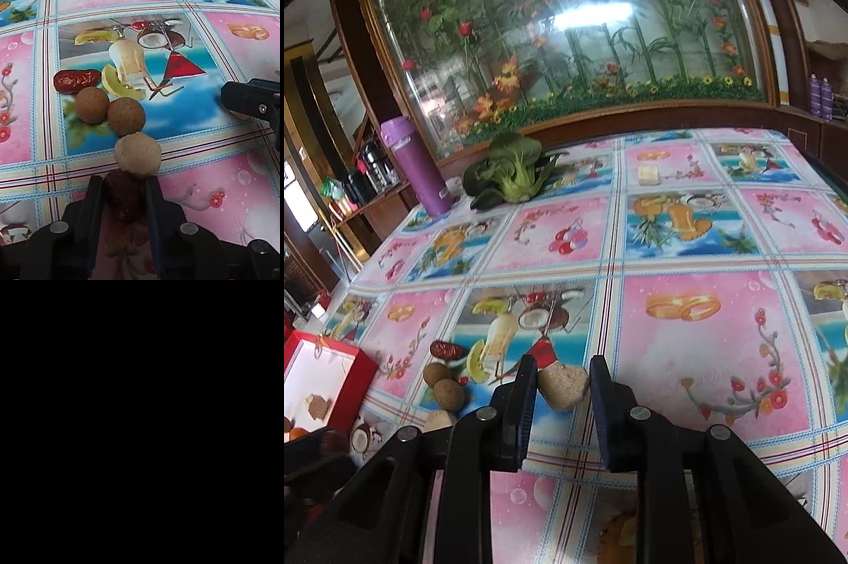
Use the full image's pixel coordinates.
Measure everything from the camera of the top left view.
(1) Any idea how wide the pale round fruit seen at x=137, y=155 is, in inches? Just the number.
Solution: 1.0
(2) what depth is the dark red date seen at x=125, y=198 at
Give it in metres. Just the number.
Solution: 0.113
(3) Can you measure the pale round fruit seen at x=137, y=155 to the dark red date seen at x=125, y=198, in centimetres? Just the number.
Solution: 2.4
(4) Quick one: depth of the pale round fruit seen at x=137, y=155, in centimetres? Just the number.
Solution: 12.4
